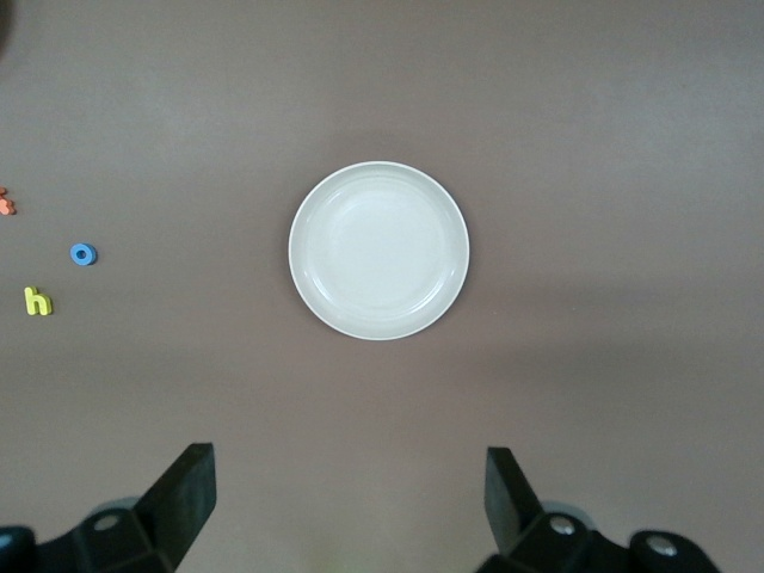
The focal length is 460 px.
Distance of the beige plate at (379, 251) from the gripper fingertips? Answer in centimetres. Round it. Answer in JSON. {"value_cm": 38}
